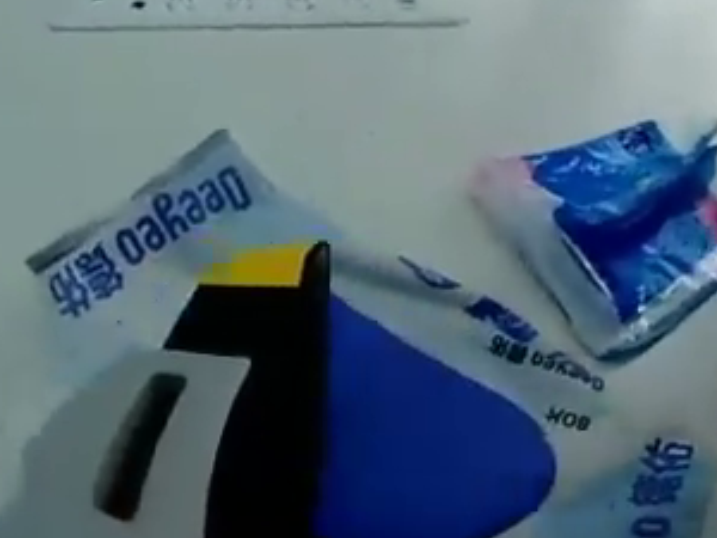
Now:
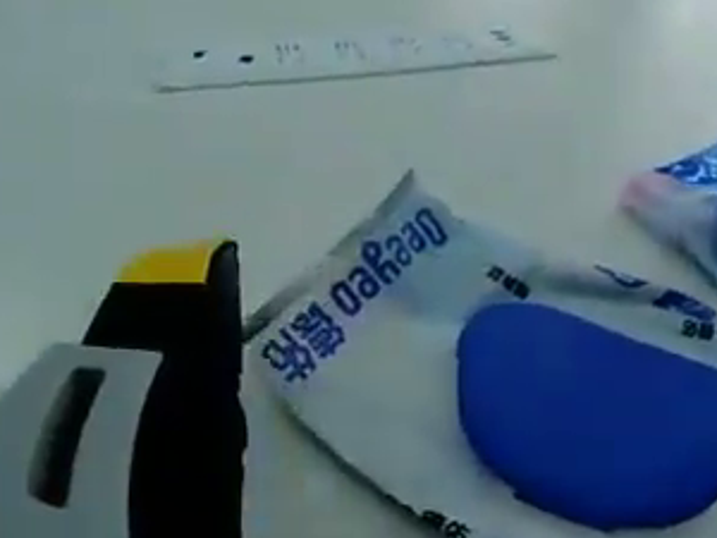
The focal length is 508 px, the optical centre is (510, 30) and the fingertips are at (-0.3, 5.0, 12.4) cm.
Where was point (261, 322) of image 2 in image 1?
[53, 256]
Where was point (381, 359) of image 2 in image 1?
[148, 311]
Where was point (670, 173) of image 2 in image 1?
[532, 164]
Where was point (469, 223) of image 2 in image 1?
[280, 191]
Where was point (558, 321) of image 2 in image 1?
[336, 310]
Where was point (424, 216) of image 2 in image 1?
[228, 176]
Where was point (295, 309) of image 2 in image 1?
[82, 248]
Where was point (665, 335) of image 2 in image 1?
[464, 350]
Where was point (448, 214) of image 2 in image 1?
[257, 177]
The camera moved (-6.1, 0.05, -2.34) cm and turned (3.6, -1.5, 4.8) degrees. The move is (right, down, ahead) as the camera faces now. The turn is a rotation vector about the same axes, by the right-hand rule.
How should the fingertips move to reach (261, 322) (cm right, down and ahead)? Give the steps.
In image 1: (53, 256)
Lens distortion: too large to triangulate
Depth by eye ~ 12.2 cm
Right of the camera ~ -7.6 cm
Down from the camera ~ 8.9 cm
From the fingertips = (right, down, depth) - fingertips = (-7.6, 8.9, 12.2) - (-0.3, 5.0, 12.4) = (-7.3, 3.9, -0.2) cm
Between the fingers? no
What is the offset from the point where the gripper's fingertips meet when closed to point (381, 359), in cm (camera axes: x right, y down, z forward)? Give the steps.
In image 1: (148, 311)
Lens distortion: too large to triangulate
Depth by eye ~ 13.0 cm
Right of the camera ~ -4.0 cm
Down from the camera ~ 10.2 cm
From the fingertips = (right, down, depth) - fingertips = (-4.0, 10.2, 13.0) - (-0.3, 5.0, 12.4) = (-3.7, 5.2, 0.6) cm
Between the fingers? no
